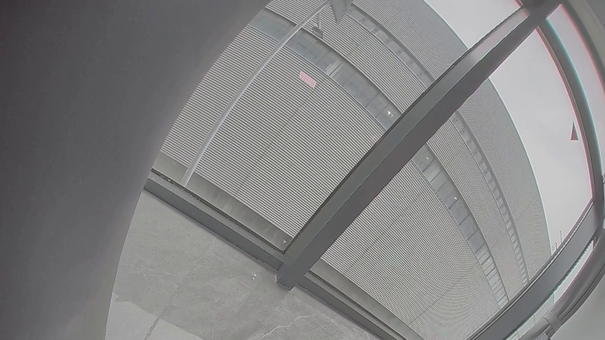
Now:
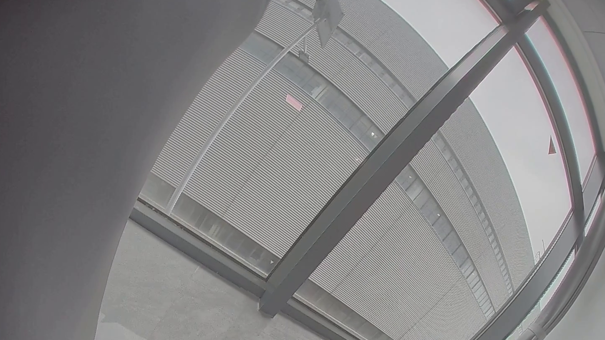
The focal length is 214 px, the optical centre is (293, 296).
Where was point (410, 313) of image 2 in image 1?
[424, 296]
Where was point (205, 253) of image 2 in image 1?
[221, 229]
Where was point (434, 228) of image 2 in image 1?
[450, 209]
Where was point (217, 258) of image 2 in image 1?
[232, 234]
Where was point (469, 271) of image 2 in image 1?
[484, 257]
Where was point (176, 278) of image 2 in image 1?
[192, 251]
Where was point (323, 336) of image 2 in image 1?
[336, 315]
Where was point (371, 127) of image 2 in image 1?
[387, 105]
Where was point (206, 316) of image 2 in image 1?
[223, 288]
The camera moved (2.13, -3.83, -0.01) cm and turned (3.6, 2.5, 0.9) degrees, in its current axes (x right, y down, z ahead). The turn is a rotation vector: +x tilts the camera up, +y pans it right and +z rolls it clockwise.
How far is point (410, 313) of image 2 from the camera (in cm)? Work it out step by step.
Match in image 1: (424, 296)
Lens distortion: too large to triangulate
Estimated depth: about 106.6 cm
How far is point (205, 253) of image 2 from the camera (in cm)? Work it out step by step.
Match in image 1: (221, 229)
Lens distortion: small
Corrected for the turn = (221, 229) rotated by (-3.6, -2.5, -0.9) degrees = (211, 244)
Shift in y = 244 - 253 = -9 px, too small to triangulate
Estimated depth: about 74.5 cm
